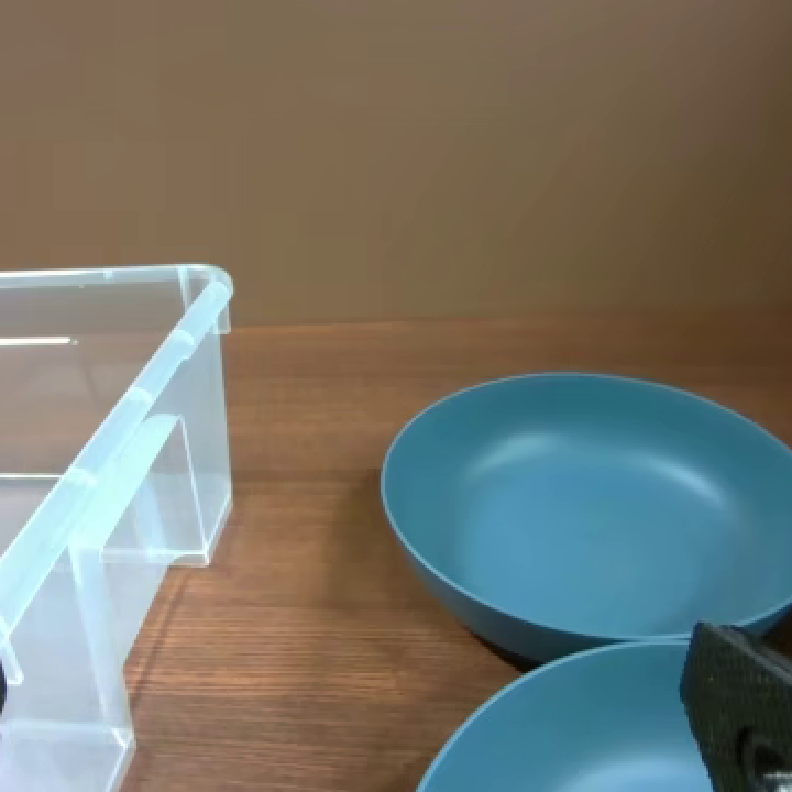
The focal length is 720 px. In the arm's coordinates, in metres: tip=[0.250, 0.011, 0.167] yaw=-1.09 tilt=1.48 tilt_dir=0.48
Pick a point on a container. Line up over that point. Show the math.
Container: at (18, 388)
Where the gripper would land: below the image
Offset right in the image ≈ -0.209 m
Offset up in the image ≈ 0.296 m
Image right, in the arm's axes = (cos(yaw), sin(yaw)) = (cos(-1.09), sin(-1.09)) = (0.462, -0.887)
Image up, in the arm's axes = (-sin(yaw), cos(yaw)) = (0.887, 0.462)
Move = offset right × image right + offset up × image up = -0.209 × (0.462, -0.887) + 0.296 × (0.887, 0.462) = (0.166, 0.322) m
New position = tip + move = (0.250, 0.011) + (0.166, 0.322) = (0.416, 0.333) m
Distance to move = √(0.166² + 0.322²) = 0.362 m
Lined up before the move (within 0.02 m)? 0.362 ≥ 0.02, so no
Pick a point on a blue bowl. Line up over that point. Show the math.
Blue bowl: at (610, 515)
Where the gripper would land: below the image
Offset right in the image ≈ 0.122 m
Offset up in the image ≈ 0.234 m
Image right, in the arm's axes = (cos(yaw), sin(yaw)) = (cos(-1.09), sin(-1.09)) = (0.462, -0.887)
Image up, in the arm's axes = (-sin(yaw), cos(yaw)) = (0.887, 0.462)
Move = offset right × image right + offset up × image up = 0.122 × (0.462, -0.887) + 0.234 × (0.887, 0.462) = (0.264, 0.000) m
New position = tip + move = (0.250, 0.011) + (0.264, 0.000) = (0.514, 0.011) m
Distance to move = √(0.264² + 0.000²) = 0.264 m
Lined up before the move (within 0.02 m)? 0.264 ≥ 0.02, so no
